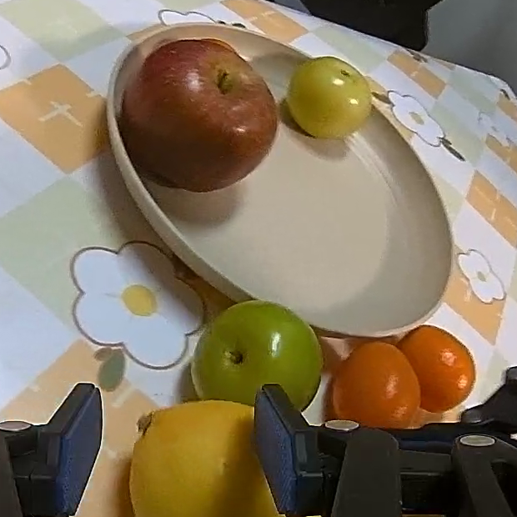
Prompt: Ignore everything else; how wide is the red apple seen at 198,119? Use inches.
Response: 2.5 inches

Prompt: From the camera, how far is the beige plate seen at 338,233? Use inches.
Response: 12.3 inches

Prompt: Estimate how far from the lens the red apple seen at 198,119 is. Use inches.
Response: 9.4 inches

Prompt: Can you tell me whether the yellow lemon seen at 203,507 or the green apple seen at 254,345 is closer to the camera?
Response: The yellow lemon

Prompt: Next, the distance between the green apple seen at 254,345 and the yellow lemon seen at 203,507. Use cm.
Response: 6.7 centimetres

